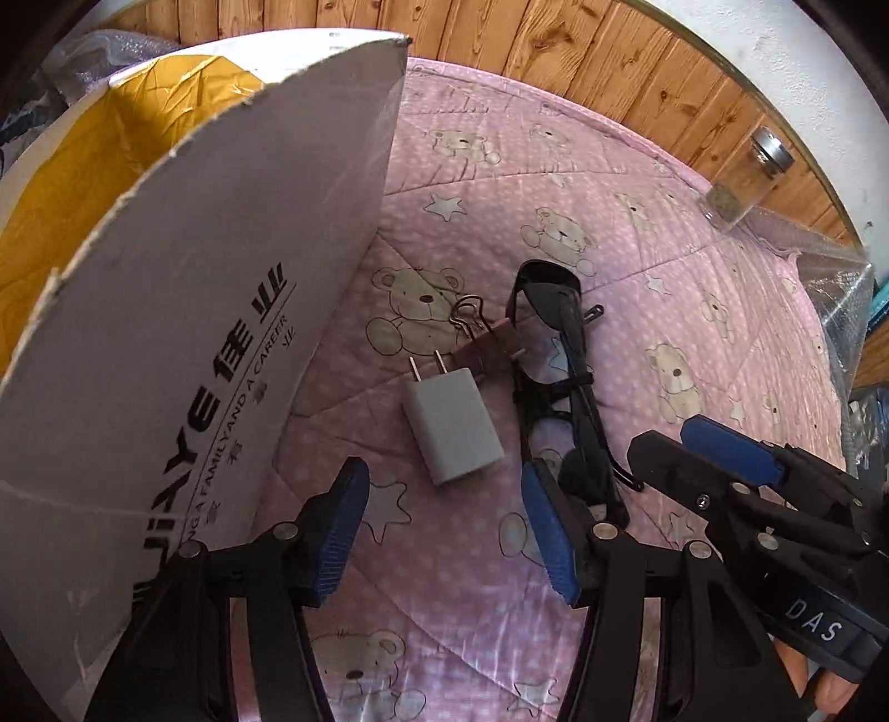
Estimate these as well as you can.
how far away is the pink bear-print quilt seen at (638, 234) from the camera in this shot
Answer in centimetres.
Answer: It's about 26.7cm away.
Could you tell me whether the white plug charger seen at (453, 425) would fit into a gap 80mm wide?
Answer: Yes.
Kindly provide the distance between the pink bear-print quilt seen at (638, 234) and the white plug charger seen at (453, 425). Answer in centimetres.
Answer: The distance is about 26.7cm.
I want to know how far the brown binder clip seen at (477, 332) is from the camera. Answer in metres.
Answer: The brown binder clip seen at (477, 332) sits about 0.180m away.
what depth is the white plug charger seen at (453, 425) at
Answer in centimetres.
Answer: Close to 14.5cm.
